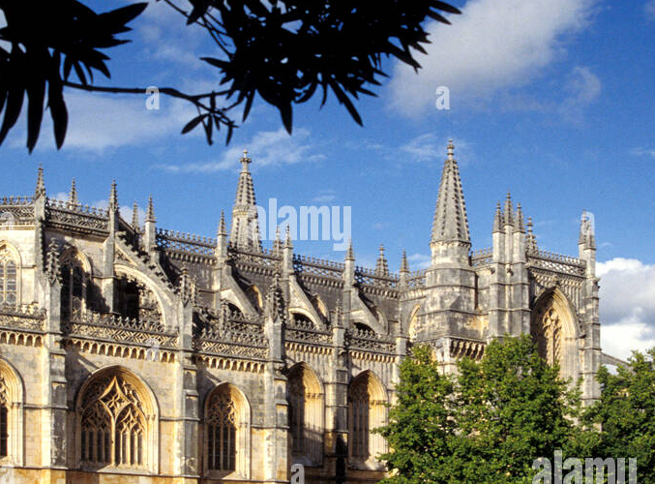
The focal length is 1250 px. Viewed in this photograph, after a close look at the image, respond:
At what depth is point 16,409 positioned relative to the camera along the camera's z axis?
46368 mm

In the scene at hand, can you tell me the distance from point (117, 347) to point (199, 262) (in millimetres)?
19069

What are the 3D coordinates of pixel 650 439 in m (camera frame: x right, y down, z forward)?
(14.46, 8.86, 56.10)

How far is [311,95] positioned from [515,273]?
70210mm

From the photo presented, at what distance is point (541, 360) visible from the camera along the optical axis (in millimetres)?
56694

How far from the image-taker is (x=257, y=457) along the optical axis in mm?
53193

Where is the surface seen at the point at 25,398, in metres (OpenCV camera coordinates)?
(-11.35, 5.87, 46.60)

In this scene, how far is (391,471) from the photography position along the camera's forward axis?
6279 centimetres

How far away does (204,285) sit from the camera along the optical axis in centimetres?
6789

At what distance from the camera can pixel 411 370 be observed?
56.7 metres

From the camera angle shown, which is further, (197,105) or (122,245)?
(122,245)

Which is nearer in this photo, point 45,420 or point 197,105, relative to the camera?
point 197,105

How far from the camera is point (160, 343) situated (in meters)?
51.1

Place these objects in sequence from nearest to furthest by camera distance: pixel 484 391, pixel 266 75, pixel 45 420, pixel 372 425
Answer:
1. pixel 266 75
2. pixel 45 420
3. pixel 484 391
4. pixel 372 425

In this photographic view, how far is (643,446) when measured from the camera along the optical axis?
55.8 meters

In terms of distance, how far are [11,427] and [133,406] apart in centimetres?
564

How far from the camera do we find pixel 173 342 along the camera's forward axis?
5151 centimetres

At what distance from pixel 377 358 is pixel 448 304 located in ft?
27.8

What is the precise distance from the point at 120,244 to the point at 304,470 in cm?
1470

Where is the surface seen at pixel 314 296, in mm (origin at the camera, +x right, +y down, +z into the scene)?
(-747, 3224, 73574)

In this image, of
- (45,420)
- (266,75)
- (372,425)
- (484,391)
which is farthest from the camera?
(372,425)

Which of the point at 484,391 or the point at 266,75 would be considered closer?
the point at 266,75

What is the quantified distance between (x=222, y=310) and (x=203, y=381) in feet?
31.3
